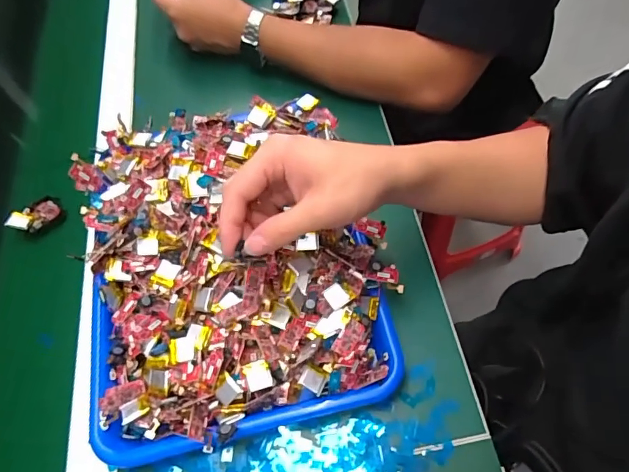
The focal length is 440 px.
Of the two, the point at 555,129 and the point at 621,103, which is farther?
the point at 555,129

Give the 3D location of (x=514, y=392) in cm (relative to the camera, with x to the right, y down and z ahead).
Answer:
(21.8, 17.0, 45.7)

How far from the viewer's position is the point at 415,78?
0.483m

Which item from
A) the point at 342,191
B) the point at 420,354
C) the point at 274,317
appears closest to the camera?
the point at 342,191

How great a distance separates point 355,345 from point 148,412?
0.166m

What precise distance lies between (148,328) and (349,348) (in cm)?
15.8

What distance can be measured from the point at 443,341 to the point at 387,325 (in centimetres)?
5.8

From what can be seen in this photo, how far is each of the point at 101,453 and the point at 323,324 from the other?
0.629 ft

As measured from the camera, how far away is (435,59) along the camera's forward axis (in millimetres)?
462

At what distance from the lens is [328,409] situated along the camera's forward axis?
0.336 meters

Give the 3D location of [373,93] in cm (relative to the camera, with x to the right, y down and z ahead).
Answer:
(6.9, -16.5, 52.1)

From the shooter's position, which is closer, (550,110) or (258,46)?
(550,110)

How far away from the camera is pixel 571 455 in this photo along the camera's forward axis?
1.141 feet

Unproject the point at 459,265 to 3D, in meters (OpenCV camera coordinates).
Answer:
(0.362, 0.072, 1.067)

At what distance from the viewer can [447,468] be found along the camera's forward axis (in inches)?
12.81

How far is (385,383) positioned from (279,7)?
528 mm

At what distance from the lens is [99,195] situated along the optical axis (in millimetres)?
453

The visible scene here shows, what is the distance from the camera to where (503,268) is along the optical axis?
1.083 meters

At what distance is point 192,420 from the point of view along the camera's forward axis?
1.052 feet

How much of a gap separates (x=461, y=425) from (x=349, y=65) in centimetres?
39.7

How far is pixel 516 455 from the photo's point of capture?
0.396 meters

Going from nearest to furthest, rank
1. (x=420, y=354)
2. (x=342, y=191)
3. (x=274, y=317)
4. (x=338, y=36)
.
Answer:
(x=342, y=191) < (x=274, y=317) < (x=420, y=354) < (x=338, y=36)
